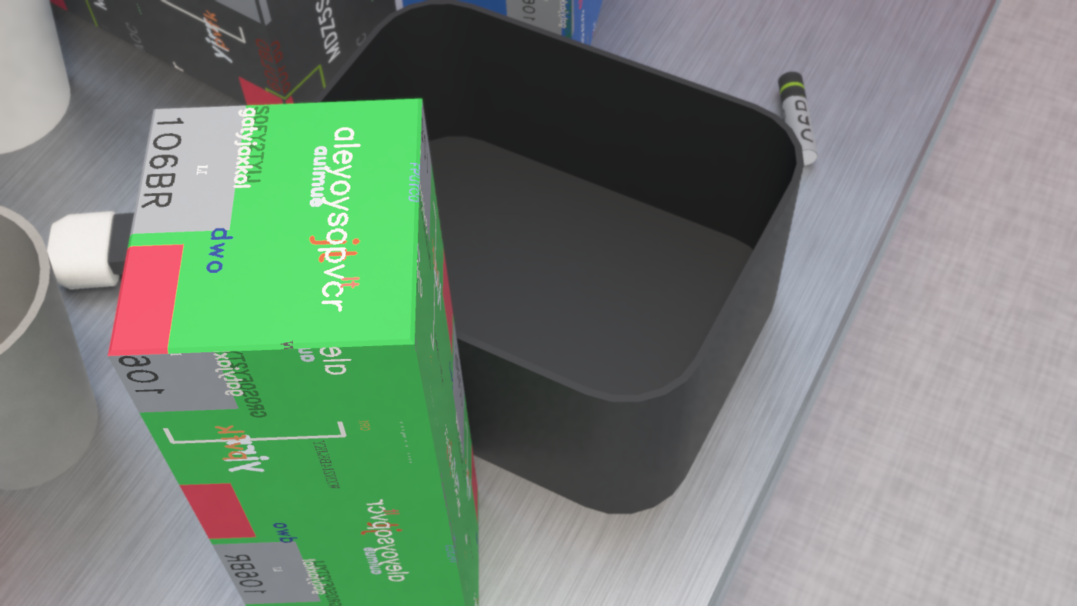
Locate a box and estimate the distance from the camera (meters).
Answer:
(304, 351), 0.262 meters

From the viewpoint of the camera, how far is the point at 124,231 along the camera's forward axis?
0.515 m

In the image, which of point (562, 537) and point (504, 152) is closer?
point (562, 537)

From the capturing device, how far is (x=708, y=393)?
43.8 cm

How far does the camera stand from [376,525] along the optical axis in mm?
329

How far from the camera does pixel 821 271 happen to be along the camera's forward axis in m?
0.513

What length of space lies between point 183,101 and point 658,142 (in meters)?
0.215

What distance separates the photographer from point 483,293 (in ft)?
1.668

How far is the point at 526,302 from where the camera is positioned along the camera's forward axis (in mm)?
505

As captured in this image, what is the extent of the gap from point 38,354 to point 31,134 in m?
0.176

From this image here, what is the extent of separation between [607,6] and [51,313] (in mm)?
294

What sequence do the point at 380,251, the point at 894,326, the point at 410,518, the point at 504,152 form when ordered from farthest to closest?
the point at 894,326 > the point at 504,152 > the point at 410,518 > the point at 380,251

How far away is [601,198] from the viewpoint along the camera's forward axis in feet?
1.749

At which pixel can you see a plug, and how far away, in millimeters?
[90, 248], 508 millimeters

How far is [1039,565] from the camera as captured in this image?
1364 mm

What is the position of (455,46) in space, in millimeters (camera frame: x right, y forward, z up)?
(-32, 512, 99)

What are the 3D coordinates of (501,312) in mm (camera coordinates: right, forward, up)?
(-14, 503, -4)

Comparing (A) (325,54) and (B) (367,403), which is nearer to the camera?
(B) (367,403)

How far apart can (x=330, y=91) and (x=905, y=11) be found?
27.4cm
